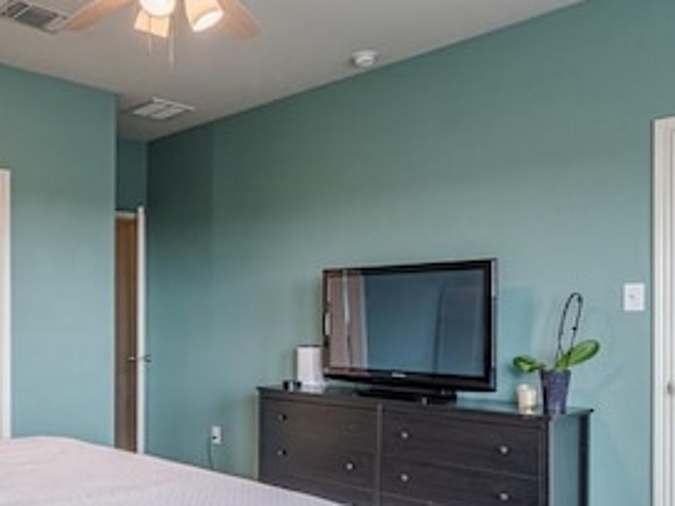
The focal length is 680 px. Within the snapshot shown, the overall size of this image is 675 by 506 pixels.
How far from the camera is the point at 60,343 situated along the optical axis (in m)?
3.82

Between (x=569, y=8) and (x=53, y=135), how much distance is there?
9.08 ft

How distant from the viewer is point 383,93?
14.0 ft

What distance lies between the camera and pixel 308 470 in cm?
376

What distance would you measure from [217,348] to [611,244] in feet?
8.67

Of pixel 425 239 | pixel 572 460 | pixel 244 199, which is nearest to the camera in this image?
pixel 572 460

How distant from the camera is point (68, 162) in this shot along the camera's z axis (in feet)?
13.1

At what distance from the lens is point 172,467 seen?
1.91 metres

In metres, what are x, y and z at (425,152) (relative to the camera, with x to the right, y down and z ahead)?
(0.44, -0.54, 4.09)

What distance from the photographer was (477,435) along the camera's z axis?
3.21 metres

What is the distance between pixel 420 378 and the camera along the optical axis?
12.0 ft

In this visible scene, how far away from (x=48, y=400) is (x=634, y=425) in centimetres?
299

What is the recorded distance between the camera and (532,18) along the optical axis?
374 centimetres

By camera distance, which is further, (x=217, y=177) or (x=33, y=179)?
(x=217, y=177)

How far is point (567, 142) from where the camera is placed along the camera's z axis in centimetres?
365

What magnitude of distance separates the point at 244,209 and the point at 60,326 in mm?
1614

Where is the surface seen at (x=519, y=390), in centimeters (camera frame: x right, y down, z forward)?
(79, 65, 336)

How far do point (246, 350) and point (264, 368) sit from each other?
197 millimetres

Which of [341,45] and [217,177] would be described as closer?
[341,45]

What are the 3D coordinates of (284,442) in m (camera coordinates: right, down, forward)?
(-0.32, 1.11, 3.89)

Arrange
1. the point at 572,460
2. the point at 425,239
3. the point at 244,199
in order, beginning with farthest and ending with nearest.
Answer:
the point at 244,199, the point at 425,239, the point at 572,460

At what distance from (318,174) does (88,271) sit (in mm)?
1593

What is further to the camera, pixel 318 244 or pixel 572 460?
pixel 318 244
